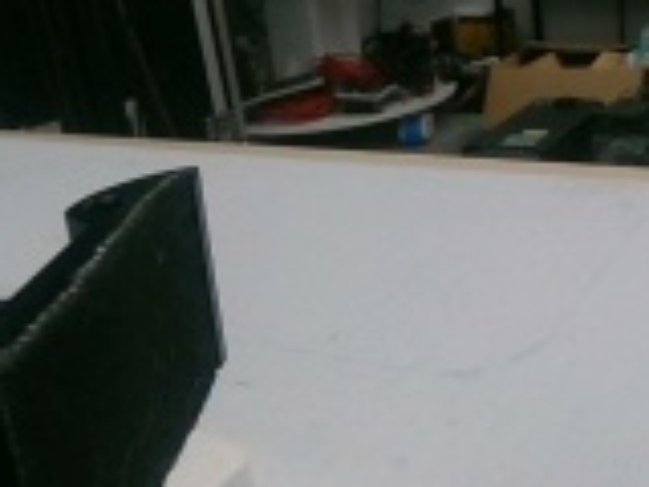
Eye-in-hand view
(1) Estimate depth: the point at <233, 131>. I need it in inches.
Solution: I'd say 108.0 inches.
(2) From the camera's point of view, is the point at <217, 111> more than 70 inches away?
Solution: Yep
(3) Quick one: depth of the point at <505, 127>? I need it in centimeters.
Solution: It's 181.1 centimeters away.
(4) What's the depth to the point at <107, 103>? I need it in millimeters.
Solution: About 1834 millimeters from the camera.
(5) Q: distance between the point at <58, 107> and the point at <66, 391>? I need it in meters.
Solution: Approximately 1.803 meters.
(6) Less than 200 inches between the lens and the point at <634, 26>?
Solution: Yep
